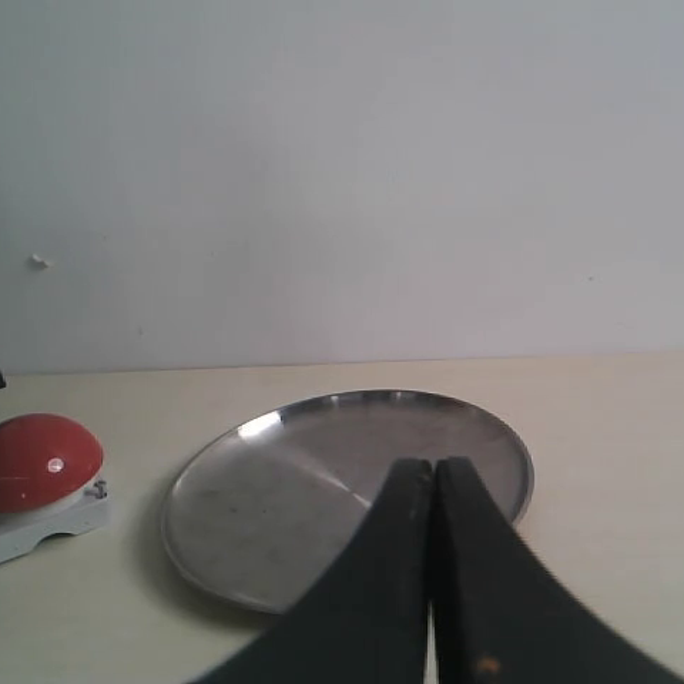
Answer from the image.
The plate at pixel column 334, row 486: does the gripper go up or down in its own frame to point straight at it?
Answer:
down
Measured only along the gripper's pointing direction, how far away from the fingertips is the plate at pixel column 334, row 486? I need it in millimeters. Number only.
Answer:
328
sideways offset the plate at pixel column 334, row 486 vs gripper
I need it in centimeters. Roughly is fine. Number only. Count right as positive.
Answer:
-6
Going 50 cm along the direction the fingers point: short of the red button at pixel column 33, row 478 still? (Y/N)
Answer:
N.
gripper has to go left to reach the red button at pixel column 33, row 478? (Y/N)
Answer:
Y.
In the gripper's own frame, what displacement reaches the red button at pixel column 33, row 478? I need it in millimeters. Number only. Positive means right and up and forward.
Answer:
-247, -180, 286
